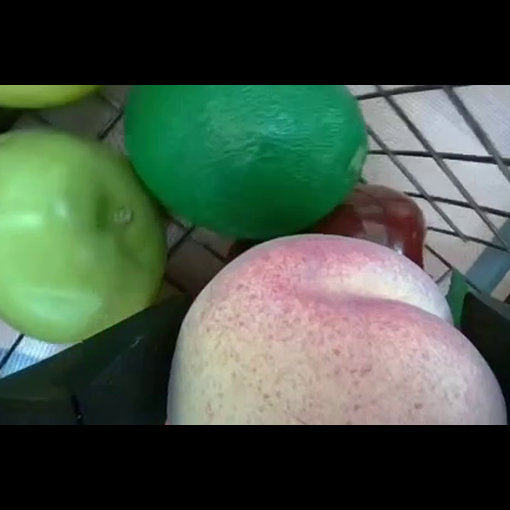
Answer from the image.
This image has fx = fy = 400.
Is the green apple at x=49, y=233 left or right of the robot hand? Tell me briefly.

My answer: left.

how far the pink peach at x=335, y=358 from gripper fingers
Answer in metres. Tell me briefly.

About 0.040 meters straight-line.

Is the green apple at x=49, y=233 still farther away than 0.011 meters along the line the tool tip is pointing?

Yes

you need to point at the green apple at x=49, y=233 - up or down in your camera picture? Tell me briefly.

Go up to aim at the green apple at x=49, y=233.

